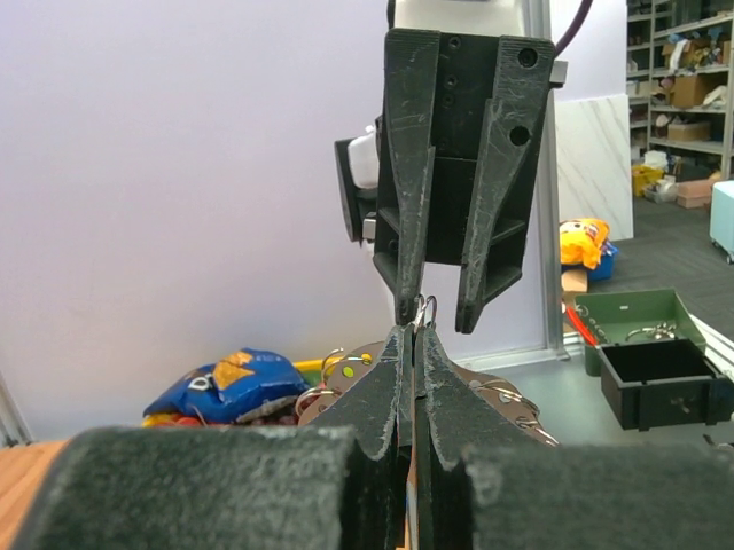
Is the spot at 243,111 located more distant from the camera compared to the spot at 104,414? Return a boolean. False
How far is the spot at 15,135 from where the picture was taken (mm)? 823
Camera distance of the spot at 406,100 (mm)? 197
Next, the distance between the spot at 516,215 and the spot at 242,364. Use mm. 684
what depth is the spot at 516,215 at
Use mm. 212
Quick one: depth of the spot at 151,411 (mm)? 802
